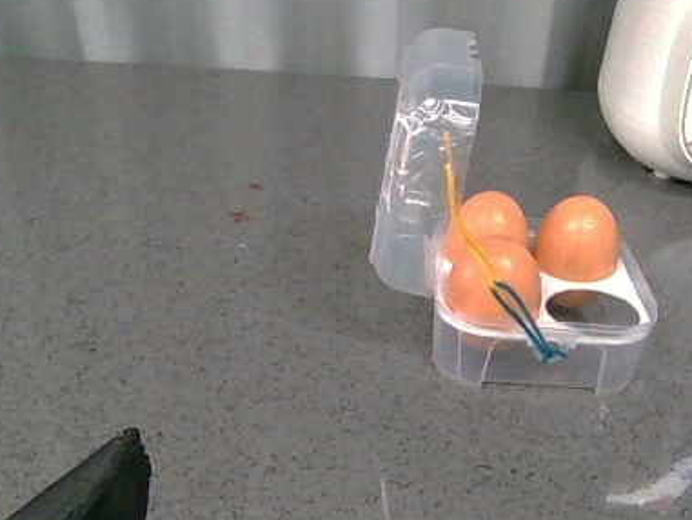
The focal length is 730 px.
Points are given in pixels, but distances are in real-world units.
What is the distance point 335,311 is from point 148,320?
0.095 meters

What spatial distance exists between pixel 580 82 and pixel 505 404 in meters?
0.535

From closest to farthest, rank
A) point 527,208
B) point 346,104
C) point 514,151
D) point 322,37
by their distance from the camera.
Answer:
point 527,208, point 514,151, point 346,104, point 322,37

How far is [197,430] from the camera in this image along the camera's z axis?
299 mm

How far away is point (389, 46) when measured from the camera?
2.487 ft

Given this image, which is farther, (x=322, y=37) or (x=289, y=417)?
(x=322, y=37)

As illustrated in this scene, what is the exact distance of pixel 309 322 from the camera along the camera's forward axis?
1.209 feet

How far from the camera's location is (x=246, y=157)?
56.4 centimetres

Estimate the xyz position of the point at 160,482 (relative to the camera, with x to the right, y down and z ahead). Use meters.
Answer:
(-0.070, 0.085, 0.274)

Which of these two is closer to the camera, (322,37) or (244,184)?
(244,184)

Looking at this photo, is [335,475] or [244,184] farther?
[244,184]

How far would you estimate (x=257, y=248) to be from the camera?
1.435 feet

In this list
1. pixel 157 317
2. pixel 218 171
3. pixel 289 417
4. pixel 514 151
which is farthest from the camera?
pixel 514 151

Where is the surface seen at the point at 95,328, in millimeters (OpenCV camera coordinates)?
(-124, 34, 362)

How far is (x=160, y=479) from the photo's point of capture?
276 mm

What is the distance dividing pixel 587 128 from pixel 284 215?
12.80 inches

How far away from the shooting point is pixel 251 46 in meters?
0.771

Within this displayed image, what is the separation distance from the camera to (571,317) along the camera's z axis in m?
0.336

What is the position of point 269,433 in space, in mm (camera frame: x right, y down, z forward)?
(-31, 72, 299)

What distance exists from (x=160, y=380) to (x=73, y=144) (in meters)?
0.318

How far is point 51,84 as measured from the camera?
72.2cm

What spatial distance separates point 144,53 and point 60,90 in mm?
112

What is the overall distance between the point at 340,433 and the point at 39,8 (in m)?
0.653
